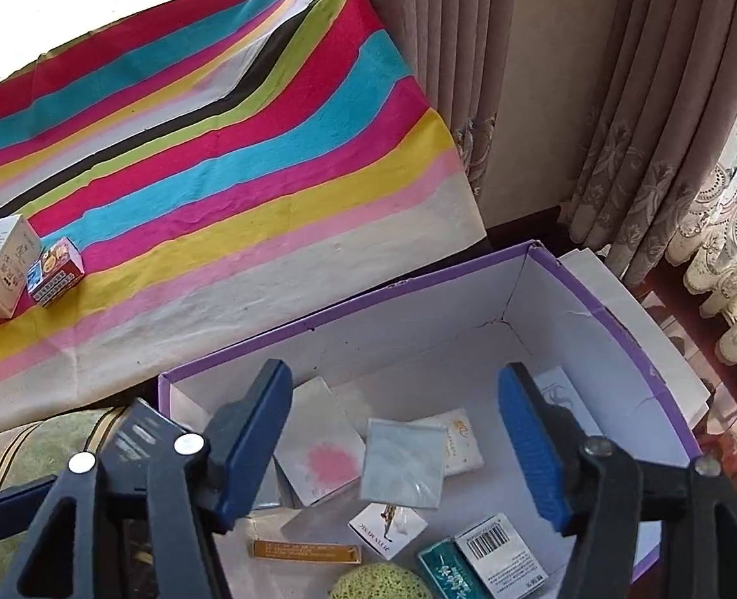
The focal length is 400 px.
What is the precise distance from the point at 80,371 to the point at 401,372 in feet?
0.896

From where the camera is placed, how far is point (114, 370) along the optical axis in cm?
24.7

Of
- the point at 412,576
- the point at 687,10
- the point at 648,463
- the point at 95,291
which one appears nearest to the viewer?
the point at 648,463

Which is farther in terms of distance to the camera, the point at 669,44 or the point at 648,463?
the point at 669,44

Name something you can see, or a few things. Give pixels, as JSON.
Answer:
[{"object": "purple box", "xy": [635, 338]}]

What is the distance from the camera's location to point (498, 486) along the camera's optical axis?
28.6 centimetres

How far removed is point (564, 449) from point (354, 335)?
0.745ft

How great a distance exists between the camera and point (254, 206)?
0.336 meters

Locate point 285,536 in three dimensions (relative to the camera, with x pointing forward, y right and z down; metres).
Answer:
(0.272, -0.069, 0.190)

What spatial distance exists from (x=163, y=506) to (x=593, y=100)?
1.009 m

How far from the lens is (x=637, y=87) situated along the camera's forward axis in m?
0.583

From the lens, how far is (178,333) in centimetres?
26.5

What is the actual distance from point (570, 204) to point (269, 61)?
2.918 feet

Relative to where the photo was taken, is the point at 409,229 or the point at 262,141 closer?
the point at 409,229

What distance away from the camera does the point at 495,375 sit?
13.48 inches

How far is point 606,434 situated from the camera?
0.268 metres

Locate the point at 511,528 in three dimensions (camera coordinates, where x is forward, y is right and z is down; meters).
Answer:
(0.235, 0.096, 0.165)

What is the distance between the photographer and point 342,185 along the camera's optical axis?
344 millimetres
